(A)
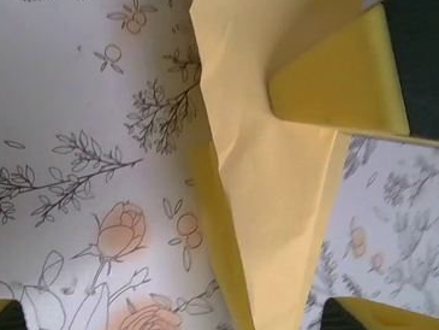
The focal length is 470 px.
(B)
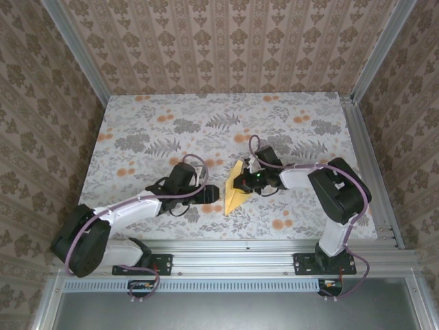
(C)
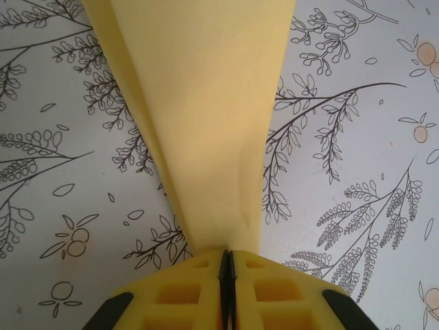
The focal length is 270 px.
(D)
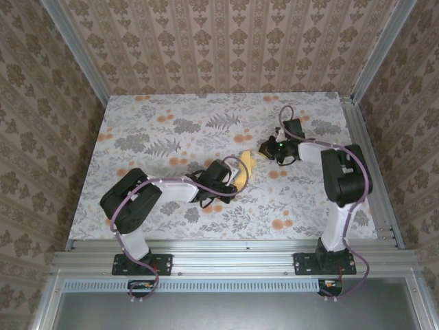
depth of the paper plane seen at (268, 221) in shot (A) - 15 cm
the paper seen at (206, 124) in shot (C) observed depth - 10 cm
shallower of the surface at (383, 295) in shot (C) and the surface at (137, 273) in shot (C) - The surface at (137, 273) in shot (C)
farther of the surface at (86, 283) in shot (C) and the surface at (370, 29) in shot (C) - The surface at (370, 29) in shot (C)
